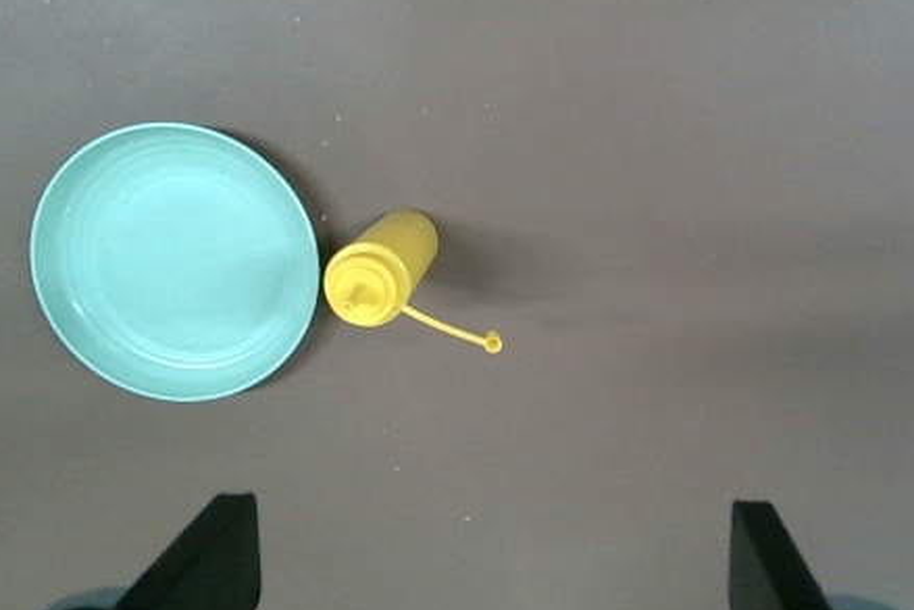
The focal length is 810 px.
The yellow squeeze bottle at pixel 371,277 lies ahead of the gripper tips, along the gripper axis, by 271 millimeters.
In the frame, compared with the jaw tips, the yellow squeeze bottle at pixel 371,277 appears higher.
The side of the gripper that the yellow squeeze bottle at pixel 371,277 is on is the left.
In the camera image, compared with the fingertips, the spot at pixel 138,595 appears lower.
